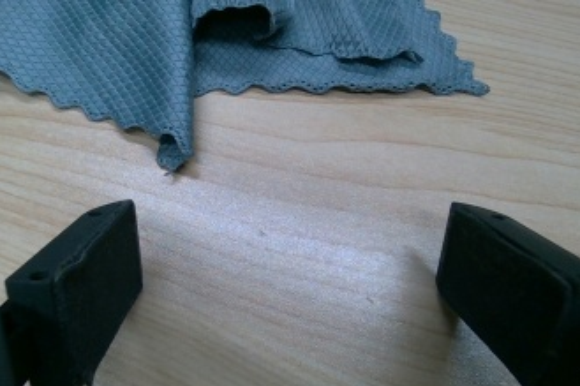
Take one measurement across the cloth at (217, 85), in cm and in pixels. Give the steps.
True span ≈ 16.1 cm
Opposite edges: (16, 85), (485, 85)
Span in pixels = 485 − 16 = 469 px
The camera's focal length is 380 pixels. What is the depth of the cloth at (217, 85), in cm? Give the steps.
Depth = focal length × true span ÷ span in pixels = 380 × 16.1 ÷ 469 = 13.0 cm
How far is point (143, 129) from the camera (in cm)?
12.3
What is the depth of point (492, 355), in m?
0.093
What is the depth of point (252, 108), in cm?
12.8
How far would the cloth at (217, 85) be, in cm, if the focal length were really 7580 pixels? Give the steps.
Depth = focal length × true span ÷ span in pixels = 7580 × 16.1 ÷ 469 = 260.2 cm
